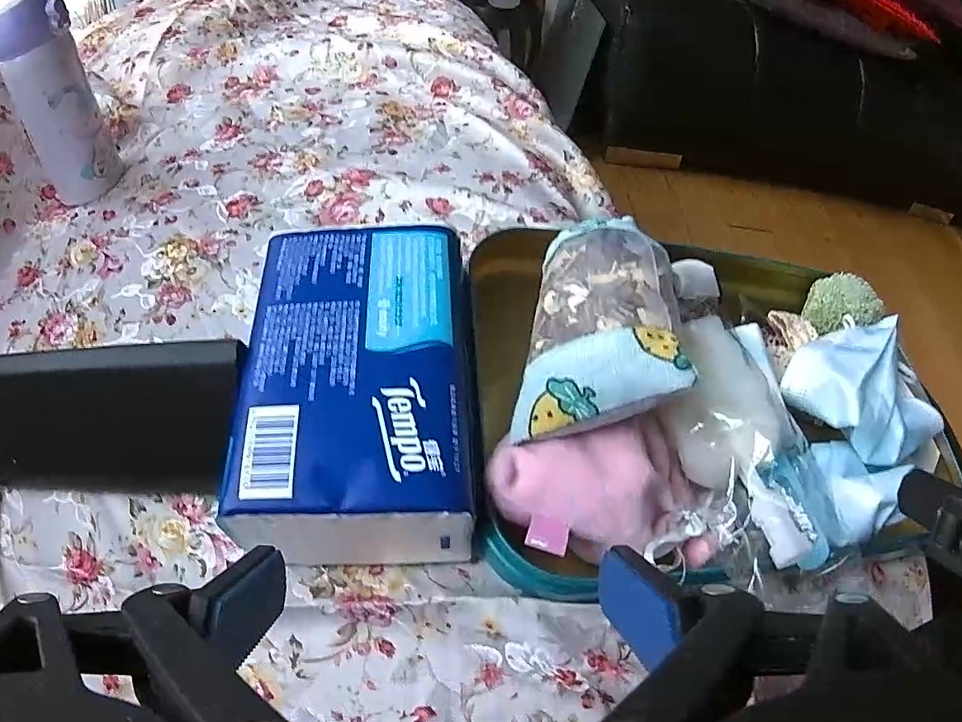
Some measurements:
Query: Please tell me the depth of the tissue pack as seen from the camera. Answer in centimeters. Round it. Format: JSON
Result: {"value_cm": 24}
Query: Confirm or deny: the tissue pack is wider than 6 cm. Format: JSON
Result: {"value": true}
